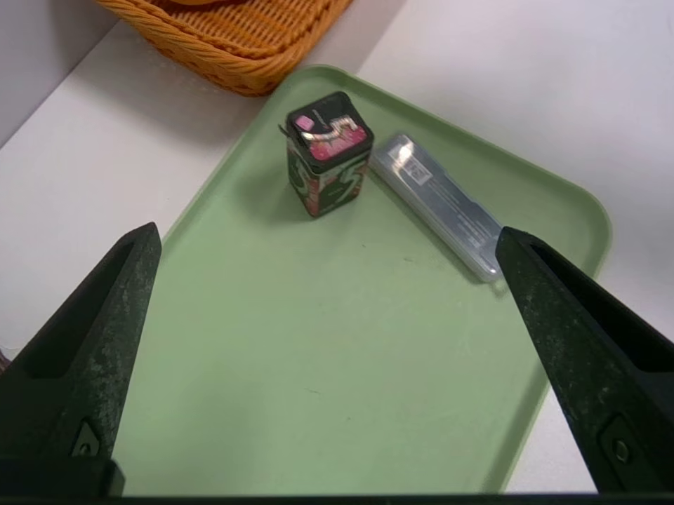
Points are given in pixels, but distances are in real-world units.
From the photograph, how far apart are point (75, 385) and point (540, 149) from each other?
0.373m

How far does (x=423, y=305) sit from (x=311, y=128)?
0.467ft

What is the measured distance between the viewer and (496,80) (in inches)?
15.25

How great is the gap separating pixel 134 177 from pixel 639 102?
16.00 inches

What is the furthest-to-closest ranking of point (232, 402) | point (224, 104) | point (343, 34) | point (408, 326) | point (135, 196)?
point (343, 34) > point (224, 104) > point (135, 196) > point (408, 326) > point (232, 402)

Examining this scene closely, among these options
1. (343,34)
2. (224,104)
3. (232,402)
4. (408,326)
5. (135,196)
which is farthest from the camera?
(343,34)

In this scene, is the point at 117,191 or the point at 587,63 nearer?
the point at 117,191

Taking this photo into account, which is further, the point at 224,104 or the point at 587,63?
the point at 587,63

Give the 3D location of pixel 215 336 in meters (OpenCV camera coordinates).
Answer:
(-0.083, 0.057, 0.303)

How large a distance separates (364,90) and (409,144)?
0.064 m

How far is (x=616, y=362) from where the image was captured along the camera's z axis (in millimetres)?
81

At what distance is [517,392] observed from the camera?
12.00 inches

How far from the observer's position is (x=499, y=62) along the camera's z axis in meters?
0.393

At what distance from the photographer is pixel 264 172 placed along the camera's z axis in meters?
0.344

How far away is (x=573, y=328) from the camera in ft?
0.304

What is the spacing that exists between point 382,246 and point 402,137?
8.5 cm

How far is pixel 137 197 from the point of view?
334 mm

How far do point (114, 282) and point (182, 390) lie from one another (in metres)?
0.223

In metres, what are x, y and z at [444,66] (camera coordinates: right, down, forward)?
(0.089, -0.156, 0.389)

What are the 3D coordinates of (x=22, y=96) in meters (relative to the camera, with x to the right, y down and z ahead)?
(-0.248, -0.123, 0.331)

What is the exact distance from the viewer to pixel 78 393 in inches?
2.69

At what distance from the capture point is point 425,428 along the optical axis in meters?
0.293
